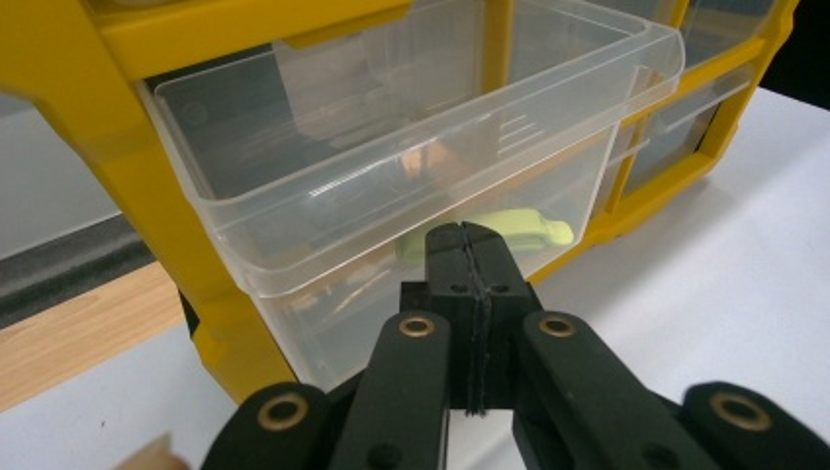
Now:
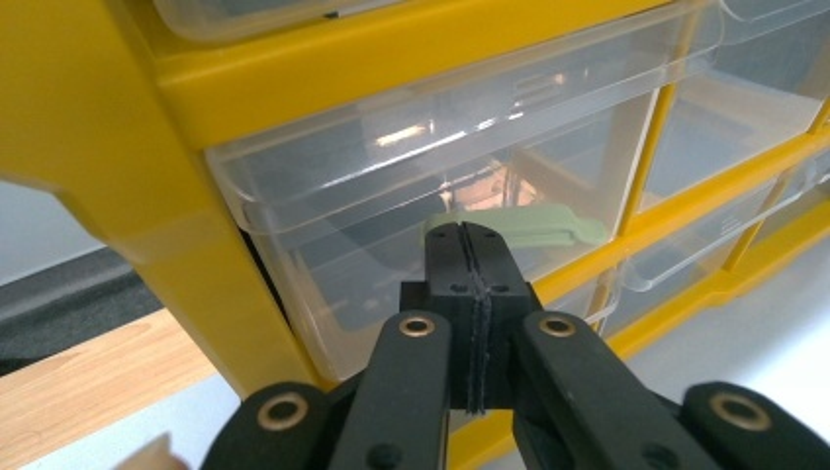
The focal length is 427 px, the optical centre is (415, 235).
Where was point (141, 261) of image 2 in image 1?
[97, 161]
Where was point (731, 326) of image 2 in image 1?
[614, 259]
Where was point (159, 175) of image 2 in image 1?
[107, 95]
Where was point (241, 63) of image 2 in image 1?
[161, 20]
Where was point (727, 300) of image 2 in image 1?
[611, 238]
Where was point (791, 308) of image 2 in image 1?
[661, 242]
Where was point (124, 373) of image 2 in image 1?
[75, 340]
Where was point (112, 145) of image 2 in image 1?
[73, 71]
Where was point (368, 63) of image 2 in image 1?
[254, 22]
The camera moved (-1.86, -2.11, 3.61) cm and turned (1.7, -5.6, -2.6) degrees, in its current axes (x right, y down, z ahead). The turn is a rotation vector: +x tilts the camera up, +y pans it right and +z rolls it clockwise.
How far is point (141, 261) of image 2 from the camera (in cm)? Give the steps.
In image 1: (97, 161)
Lens distortion: small
Without the rotation = (97, 161) rotated by (-1.7, 5.6, 2.6) degrees = (162, 166)
Disparity in y = 166 − 261 = -95 px
Pixels from centre = 166 − 235 = -69 px
Depth = (focal length × move down − pixels from centre × move ahead) ÷ disparity = (427 × (-2.11) − (-69) × 3.61) ÷ (-95) = (-900.97 − (-249.09)) ÷ (-95) = -651.88 ÷ (-95) = 6.9 cm
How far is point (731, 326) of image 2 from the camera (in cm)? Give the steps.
In image 1: (614, 259)
Lens distortion: small
Without the rotation = (614, 259) rotated by (-1.7, 5.6, 2.6) degrees = (666, 284)
Disparity in x = 666 − 731 = -65 px
Pixels from centre = 666 − 415 = 251 px
Depth = (focal length × move right − pixels from centre × move ahead) ÷ disparity = (427 × (-1.86) − 251 × 3.61) ÷ (-65) = (-794.22 − 906.11) ÷ (-65) = -1700.33 ÷ (-65) = 26.2 cm
